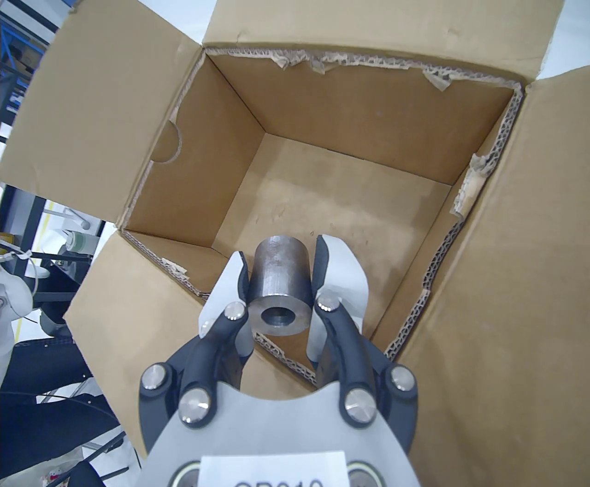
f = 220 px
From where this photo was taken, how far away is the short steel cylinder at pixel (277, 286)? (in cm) 10.7
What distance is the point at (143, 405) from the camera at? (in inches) 2.5
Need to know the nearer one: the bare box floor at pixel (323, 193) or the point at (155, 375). point at (155, 375)
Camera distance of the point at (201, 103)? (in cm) 26.0
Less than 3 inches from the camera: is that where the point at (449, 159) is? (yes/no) no
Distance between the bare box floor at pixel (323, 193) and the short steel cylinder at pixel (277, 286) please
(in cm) 24.2
